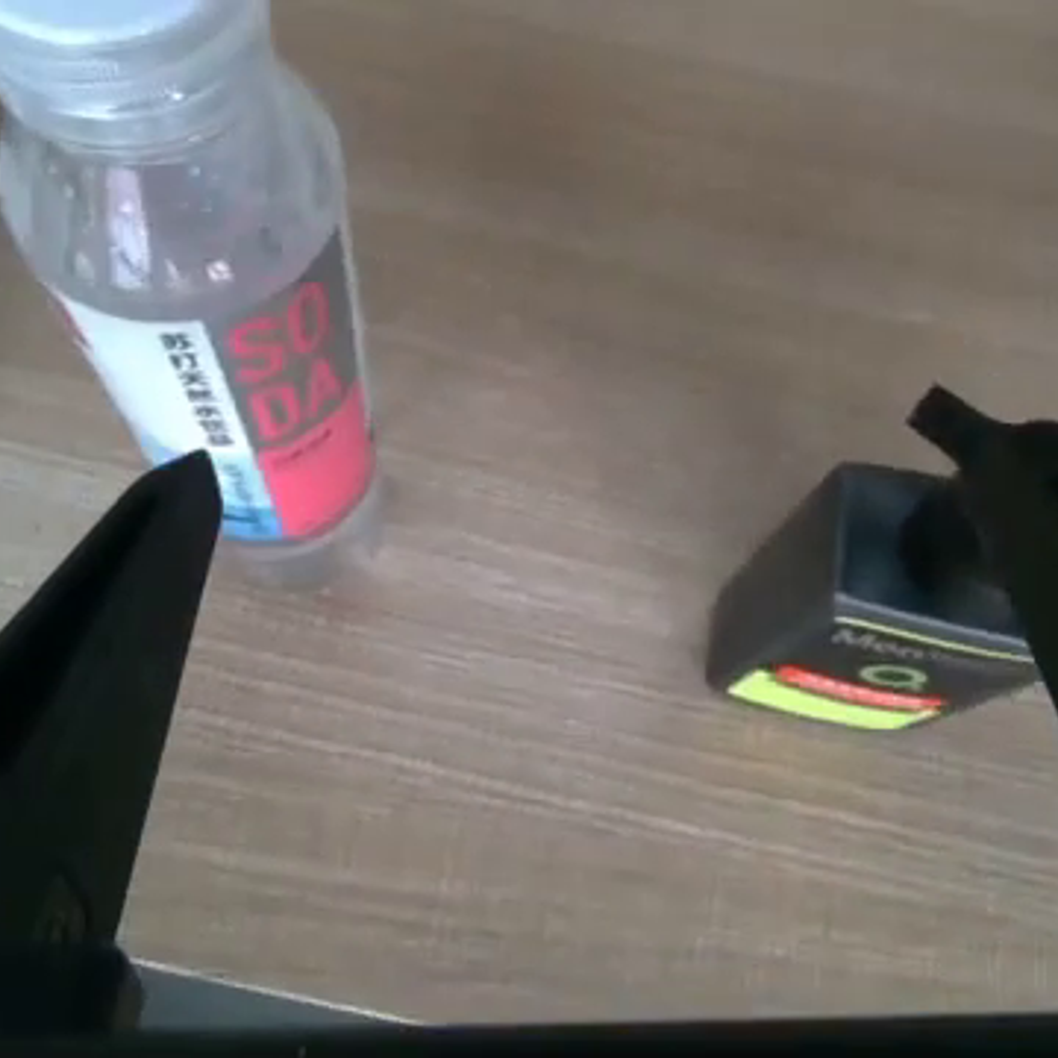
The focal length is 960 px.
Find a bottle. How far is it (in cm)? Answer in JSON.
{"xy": [168, 157], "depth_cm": 15.8}
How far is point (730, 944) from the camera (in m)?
0.280
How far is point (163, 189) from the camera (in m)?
0.161
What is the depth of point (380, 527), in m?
0.304
